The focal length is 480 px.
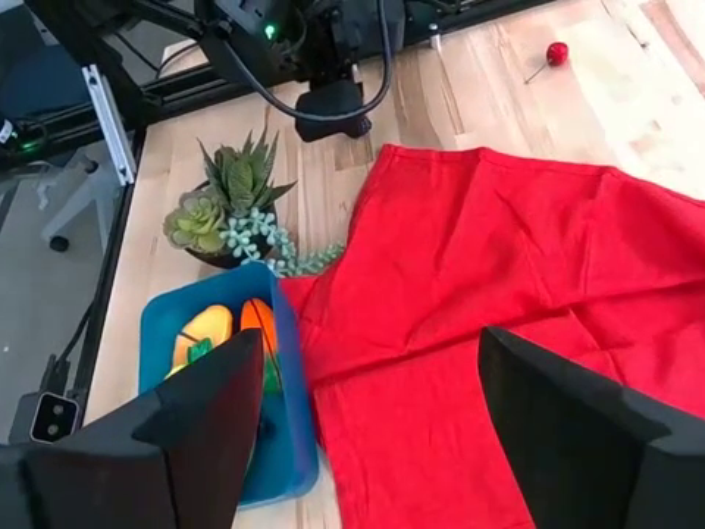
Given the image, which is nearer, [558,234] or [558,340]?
[558,340]

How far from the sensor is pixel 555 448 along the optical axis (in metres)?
0.077

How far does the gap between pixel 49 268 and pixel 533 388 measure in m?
2.119

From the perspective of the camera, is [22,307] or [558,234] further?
[22,307]

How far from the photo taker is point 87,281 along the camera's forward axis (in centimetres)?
171.4

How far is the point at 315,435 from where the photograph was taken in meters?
0.377

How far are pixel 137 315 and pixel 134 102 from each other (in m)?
0.321

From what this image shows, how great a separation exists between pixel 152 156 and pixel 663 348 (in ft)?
2.001

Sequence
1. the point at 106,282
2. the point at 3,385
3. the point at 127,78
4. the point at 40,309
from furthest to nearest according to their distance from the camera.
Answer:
the point at 40,309, the point at 3,385, the point at 127,78, the point at 106,282

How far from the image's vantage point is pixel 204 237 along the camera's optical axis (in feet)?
1.439

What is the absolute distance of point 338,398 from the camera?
38.7cm

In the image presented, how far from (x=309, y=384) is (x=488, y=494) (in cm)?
15.9

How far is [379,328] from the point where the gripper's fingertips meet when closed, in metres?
0.307

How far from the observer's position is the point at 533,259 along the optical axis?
1.316ft

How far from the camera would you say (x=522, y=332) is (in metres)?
0.375

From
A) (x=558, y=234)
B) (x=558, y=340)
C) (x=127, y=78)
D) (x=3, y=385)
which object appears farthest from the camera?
(x=3, y=385)

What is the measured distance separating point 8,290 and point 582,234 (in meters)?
2.102

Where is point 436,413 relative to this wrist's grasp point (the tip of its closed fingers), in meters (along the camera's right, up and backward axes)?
(0.058, -0.095, -0.257)

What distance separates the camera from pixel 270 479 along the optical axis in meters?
0.376

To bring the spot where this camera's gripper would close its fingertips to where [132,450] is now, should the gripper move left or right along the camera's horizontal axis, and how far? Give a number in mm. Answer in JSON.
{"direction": "left", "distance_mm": 32}

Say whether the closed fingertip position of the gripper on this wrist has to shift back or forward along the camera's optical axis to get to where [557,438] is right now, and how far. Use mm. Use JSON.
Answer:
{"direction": "back", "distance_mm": 33}

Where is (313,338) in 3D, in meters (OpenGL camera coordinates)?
(-0.035, -0.066, -0.428)

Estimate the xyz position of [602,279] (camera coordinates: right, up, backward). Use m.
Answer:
(0.194, -0.012, -0.378)

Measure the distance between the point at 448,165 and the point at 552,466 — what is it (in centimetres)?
43.6

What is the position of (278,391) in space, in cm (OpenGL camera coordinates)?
(-6.3, -10.7, -40.0)

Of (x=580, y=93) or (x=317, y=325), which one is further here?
(x=580, y=93)

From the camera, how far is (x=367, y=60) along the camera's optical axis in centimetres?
61.4
